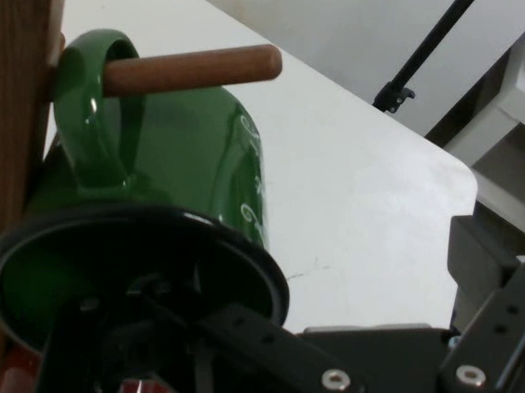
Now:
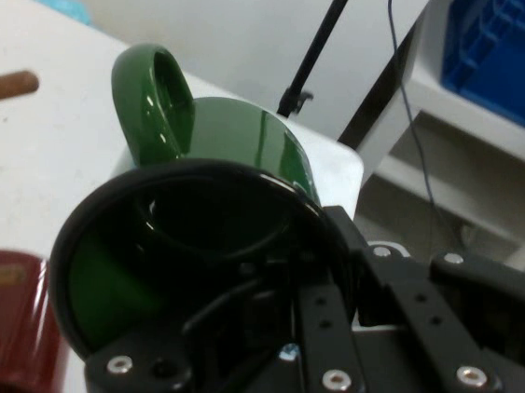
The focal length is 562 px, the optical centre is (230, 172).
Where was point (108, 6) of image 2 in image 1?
out of view
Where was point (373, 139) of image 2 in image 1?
[459, 147]
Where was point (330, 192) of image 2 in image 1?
[441, 209]
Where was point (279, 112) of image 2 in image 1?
[375, 105]
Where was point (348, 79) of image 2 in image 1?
[443, 80]
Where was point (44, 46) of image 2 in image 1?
[145, 7]
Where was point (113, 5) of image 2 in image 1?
out of view
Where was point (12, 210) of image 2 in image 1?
hidden
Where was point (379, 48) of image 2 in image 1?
[486, 51]
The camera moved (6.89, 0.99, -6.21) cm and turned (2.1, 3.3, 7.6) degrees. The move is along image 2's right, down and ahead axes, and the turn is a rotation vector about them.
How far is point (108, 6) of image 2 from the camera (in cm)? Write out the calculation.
In image 1: out of view, so can't triangulate
Estimated depth ~ 110.0 cm
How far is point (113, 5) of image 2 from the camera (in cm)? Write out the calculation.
In image 1: out of view, so can't triangulate
Estimated depth ~ 109.6 cm
